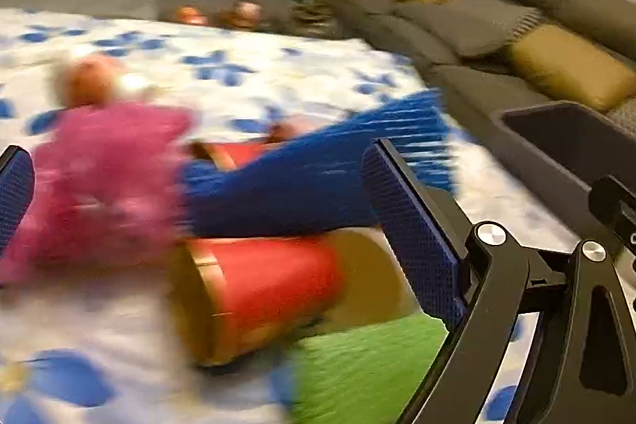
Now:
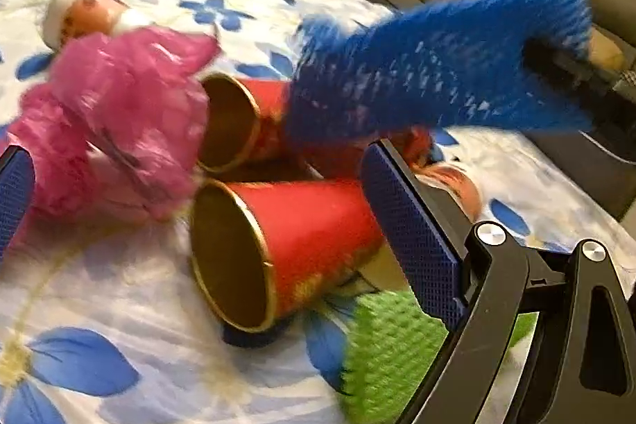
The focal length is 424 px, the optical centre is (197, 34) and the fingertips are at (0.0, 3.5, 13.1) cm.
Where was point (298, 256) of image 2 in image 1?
[255, 305]
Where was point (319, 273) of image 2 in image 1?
[272, 321]
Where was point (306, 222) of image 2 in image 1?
[266, 275]
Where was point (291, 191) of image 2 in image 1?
[257, 247]
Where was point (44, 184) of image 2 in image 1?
[41, 234]
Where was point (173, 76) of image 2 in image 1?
[156, 142]
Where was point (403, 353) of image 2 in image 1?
[343, 391]
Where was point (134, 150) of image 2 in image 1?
[122, 205]
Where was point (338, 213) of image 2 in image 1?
[297, 267]
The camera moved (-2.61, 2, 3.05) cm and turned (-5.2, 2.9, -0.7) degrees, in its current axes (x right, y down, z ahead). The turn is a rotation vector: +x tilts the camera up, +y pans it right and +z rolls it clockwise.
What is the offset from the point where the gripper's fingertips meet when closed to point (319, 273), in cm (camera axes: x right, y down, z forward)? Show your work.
Same point in image 1: (272, 321)
Lens distortion: too large to triangulate
Depth ≈ 15.0 cm
Right of the camera ≈ 5.0 cm
Down from the camera ≈ 9.9 cm
From the fingertips = (right, down, depth) − fingertips = (5.0, 9.9, 15.0) − (0.0, 3.5, 13.1) = (5.0, 6.4, 1.9) cm
If I closed now, would that point be between the fingertips? no
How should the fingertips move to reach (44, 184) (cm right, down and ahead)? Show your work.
Same point in image 1: (41, 234)
Lens distortion: too large to triangulate
Depth ≈ 17.5 cm
Right of the camera ≈ -7.0 cm
Down from the camera ≈ 6.8 cm
From the fingertips = (right, down, depth) − fingertips = (-7.0, 6.8, 17.5) − (0.0, 3.5, 13.1) = (-7.0, 3.3, 4.4) cm
If I closed now, would that point be between the fingertips? no
